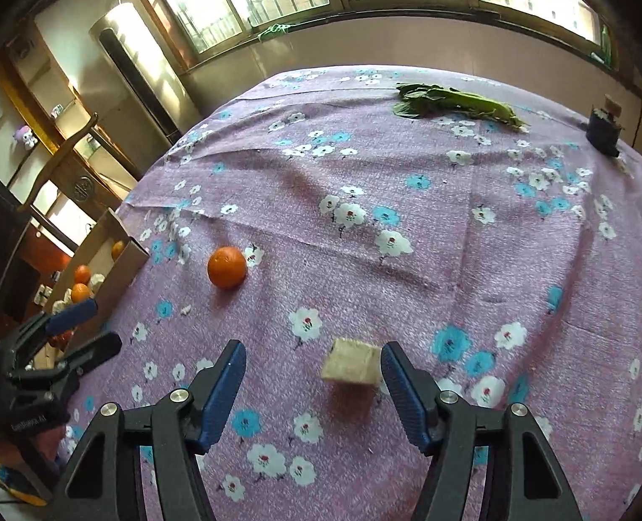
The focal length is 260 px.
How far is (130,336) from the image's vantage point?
0.701 ft

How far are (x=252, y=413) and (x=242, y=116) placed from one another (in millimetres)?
506

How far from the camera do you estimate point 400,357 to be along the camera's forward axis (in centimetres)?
9.0

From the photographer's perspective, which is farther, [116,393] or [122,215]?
[122,215]

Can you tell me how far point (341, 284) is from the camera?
18.0 centimetres

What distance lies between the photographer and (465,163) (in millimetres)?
213

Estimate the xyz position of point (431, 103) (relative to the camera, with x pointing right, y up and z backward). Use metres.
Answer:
(0.144, 0.207, -0.269)

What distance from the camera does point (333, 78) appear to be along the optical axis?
0.434m

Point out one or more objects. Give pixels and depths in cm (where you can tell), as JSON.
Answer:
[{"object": "small dark jar", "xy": [603, 128]}, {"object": "wooden chair", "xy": [72, 155]}, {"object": "pale beige chunk", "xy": [351, 362], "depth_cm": 12.3}]

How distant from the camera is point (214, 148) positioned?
0.385 m

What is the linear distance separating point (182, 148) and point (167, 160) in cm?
4.0

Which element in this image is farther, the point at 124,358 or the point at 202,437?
the point at 124,358

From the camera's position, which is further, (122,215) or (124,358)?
(122,215)

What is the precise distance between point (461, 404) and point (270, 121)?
0.434m

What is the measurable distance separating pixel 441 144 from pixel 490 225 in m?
0.116

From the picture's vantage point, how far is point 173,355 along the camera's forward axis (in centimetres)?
18.8

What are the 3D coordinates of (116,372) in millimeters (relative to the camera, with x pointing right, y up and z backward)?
(-217, -116, -192)

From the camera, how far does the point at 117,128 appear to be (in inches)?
51.37
